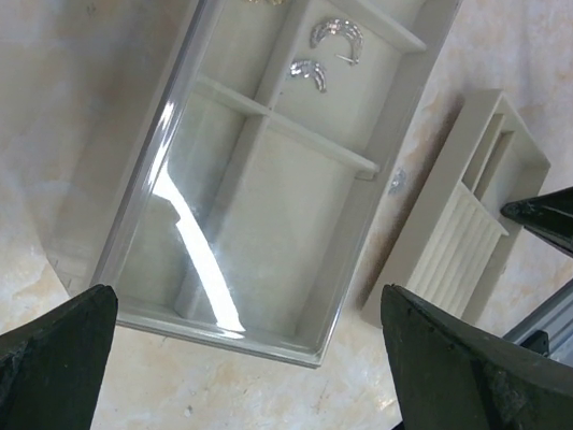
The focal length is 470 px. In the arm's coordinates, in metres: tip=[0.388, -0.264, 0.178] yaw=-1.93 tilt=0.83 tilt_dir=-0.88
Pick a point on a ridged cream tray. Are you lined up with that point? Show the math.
Ridged cream tray: at (471, 221)
Spot straight below the gripper: (167, 253)
Offset right in the image ≈ 0.334 m
Offset up in the image ≈ -0.019 m, ignoring height (the point only appears above the landing spot because of the viewpoint)
Image right, in the arm's axes = (cos(yaw), sin(yaw)) = (cos(-1.93), sin(-1.93)) = (-0.352, -0.936)
Image up, in the arm's axes = (-sin(yaw), cos(yaw)) = (0.936, -0.352)
Move = offset right · image right + offset up · image up = 0.334 · (-0.352, -0.936) + (-0.019) · (0.936, -0.352) = (-0.135, -0.306) m
Goal = tip + move = (0.388, -0.264) + (-0.135, -0.306) = (0.253, -0.570) m
Distance to move = √((-0.135)² + (-0.306)²) = 0.334 m
Lined up (within 0.02 m)? 0.334 ≥ 0.02, so no
